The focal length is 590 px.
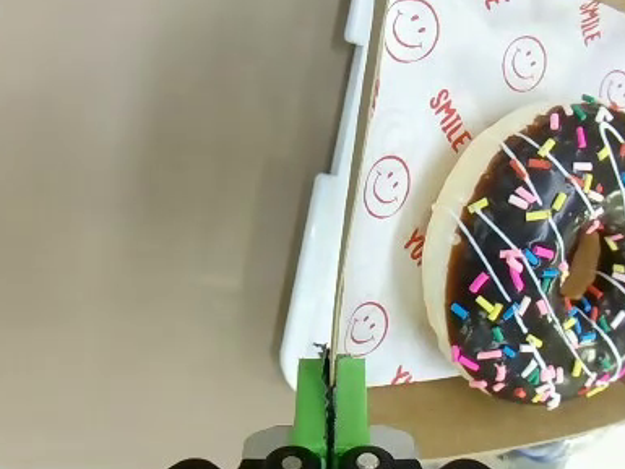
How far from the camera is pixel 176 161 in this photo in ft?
1.329

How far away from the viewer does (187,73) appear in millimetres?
394

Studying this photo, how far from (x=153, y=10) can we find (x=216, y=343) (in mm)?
252

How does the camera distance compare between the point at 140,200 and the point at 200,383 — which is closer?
the point at 140,200

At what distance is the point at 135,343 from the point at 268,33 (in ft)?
0.818

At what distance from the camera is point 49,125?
365mm

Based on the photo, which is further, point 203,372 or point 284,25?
point 203,372

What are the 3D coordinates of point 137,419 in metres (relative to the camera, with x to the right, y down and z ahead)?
(-0.139, 0.146, 0.436)

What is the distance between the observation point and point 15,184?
0.363m

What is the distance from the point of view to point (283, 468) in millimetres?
101

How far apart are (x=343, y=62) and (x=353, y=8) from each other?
0.149 feet

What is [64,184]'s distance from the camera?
37.7 cm

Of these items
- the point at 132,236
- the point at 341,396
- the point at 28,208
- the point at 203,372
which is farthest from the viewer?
the point at 203,372

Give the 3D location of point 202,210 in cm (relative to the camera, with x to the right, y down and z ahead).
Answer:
(-8.0, -1.8, 42.0)

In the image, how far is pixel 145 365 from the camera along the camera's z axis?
0.429m

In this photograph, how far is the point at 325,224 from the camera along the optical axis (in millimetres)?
435

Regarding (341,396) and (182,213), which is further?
(182,213)

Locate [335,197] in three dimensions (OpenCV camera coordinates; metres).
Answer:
(0.017, -0.028, 0.433)

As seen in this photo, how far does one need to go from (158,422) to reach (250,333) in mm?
105

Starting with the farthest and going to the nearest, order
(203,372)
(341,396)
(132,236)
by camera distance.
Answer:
(203,372), (132,236), (341,396)

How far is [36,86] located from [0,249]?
114 mm

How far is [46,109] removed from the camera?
14.23 inches

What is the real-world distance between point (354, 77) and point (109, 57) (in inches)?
7.04
